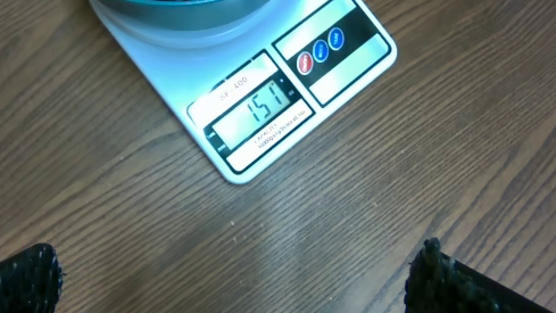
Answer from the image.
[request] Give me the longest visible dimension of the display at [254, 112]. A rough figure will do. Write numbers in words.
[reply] Five centimetres.
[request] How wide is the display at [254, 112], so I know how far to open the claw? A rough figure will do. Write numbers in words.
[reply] Two centimetres.
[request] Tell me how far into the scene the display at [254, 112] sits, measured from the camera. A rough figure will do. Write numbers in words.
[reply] Twenty-four centimetres.
